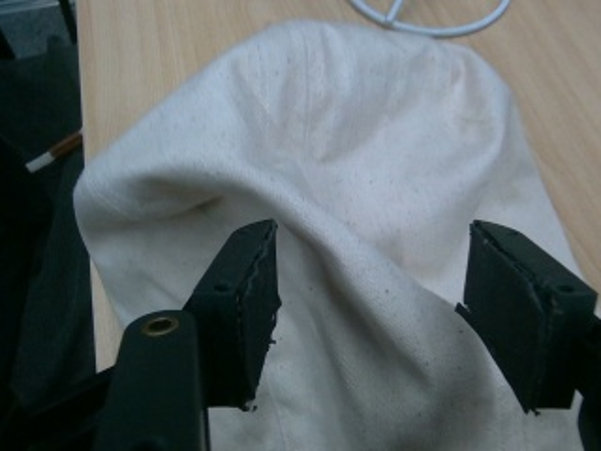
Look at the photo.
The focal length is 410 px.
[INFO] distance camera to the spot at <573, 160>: 23.1 cm
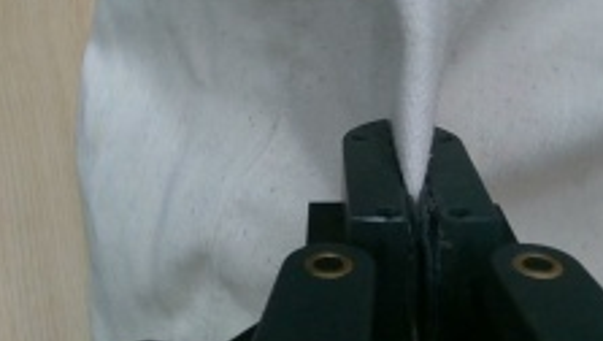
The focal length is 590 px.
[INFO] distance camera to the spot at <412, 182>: 9.2 cm
